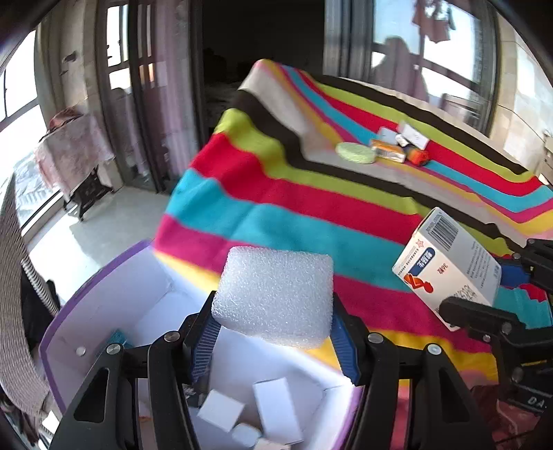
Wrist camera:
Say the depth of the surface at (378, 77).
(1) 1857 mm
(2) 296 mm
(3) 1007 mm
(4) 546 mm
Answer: 4
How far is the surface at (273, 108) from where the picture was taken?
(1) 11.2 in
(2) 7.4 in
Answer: 1
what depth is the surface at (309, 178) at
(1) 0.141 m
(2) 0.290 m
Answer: 2
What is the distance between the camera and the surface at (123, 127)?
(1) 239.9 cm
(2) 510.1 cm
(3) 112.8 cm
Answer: 3
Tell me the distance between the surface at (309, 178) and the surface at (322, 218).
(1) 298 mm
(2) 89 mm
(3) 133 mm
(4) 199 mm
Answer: 2
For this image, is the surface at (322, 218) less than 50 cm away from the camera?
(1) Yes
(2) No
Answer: 1
